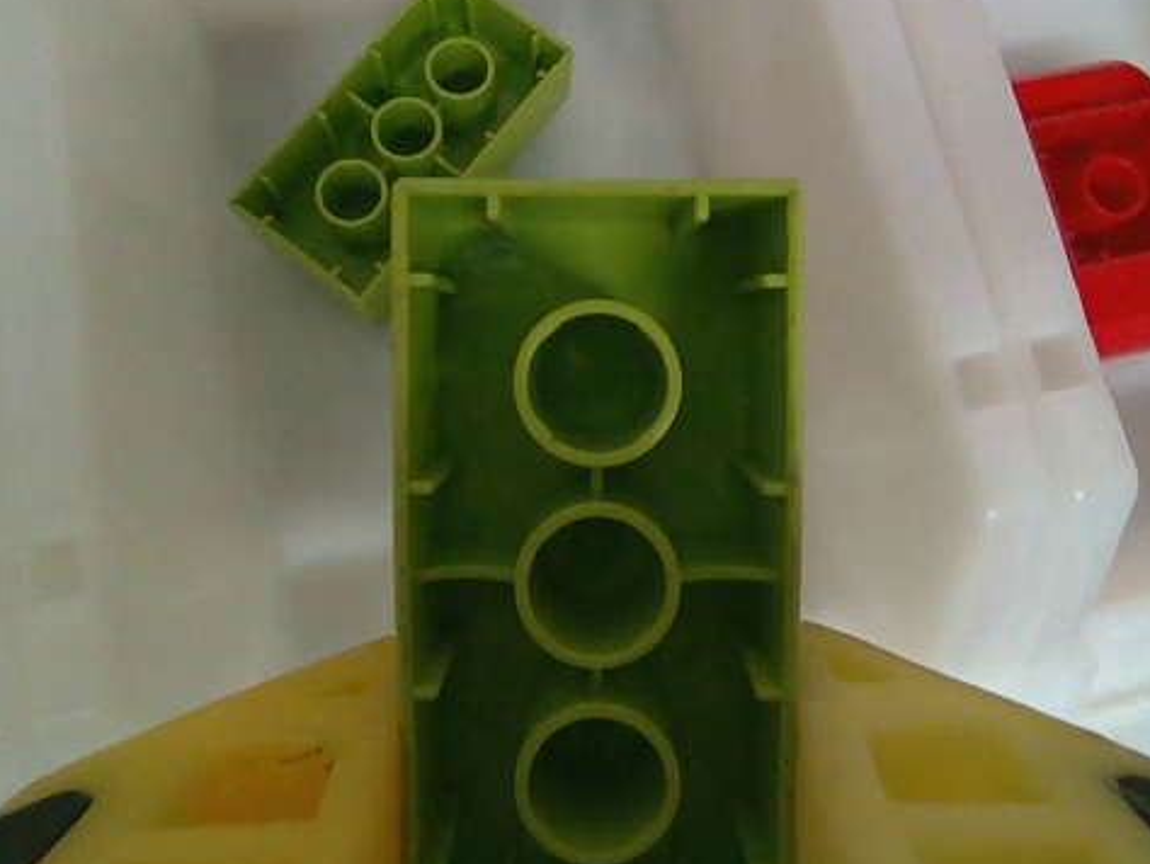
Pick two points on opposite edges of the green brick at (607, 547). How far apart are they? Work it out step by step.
Real size ≈ 3.1 cm
Edge pixels: (396, 547), (796, 547)
Size in pixels = 796 - 396 = 400 px
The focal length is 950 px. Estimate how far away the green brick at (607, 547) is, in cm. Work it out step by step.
Depth = focal length × real size / size in pixels = 950 × 3.1 / 400 = 7.4 cm
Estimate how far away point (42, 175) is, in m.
0.116
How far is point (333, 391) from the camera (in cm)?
18.6
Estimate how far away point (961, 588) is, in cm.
12.1
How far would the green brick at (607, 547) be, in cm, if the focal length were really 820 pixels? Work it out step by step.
Depth = focal length × real size / size in pixels = 820 × 3.1 / 400 = 6.4 cm
